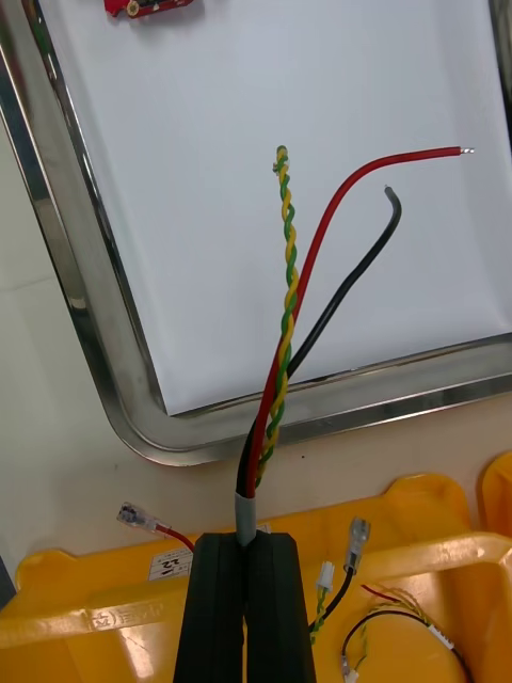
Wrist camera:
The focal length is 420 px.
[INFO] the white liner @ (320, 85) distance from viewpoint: 21 cm.
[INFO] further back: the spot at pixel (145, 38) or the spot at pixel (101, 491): The spot at pixel (101, 491).
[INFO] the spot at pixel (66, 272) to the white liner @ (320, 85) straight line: 16 cm.
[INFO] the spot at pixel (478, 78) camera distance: 20 cm.
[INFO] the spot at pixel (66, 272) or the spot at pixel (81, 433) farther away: The spot at pixel (81, 433).
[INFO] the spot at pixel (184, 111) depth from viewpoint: 22 cm.
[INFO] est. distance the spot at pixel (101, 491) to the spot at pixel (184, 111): 23 cm.
